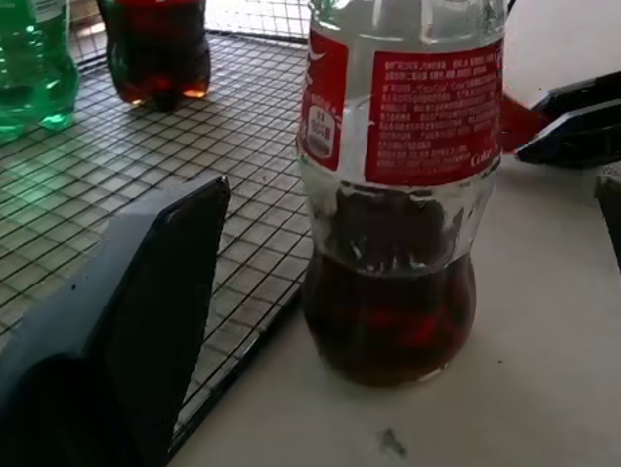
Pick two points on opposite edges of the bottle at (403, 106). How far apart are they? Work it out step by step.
Actual size ≈ 4.9 cm
Edge pixels: (303, 103), (497, 110)
Size in pixels = √((497 - 303)² + (110 - 103)²) = 194 px
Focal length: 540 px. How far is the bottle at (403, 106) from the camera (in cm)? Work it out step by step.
Distance = focal length × actual size / size in pixels = 540 × 4.9 / 194 = 13.6 cm
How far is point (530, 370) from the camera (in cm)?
17.1
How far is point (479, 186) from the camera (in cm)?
14.0
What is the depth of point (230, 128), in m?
0.309
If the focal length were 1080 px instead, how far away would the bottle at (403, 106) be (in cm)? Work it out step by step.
Distance = focal length × actual size / size in pixels = 1080 × 4.9 / 194 = 27.3 cm
